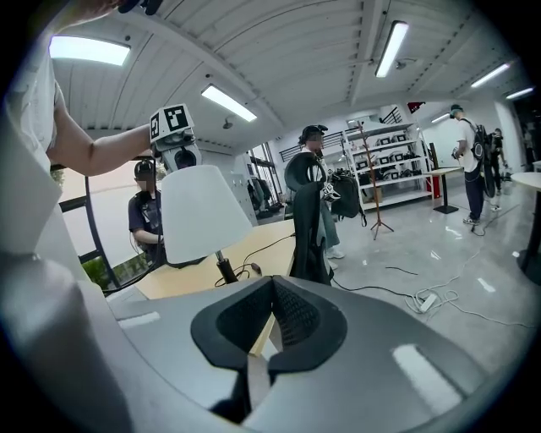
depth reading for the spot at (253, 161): 4.8 metres
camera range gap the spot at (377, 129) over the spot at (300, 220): 1.6 metres
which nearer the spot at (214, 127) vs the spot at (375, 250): the spot at (375, 250)
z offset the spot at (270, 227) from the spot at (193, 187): 0.8 metres
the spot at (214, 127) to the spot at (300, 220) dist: 3.2 metres
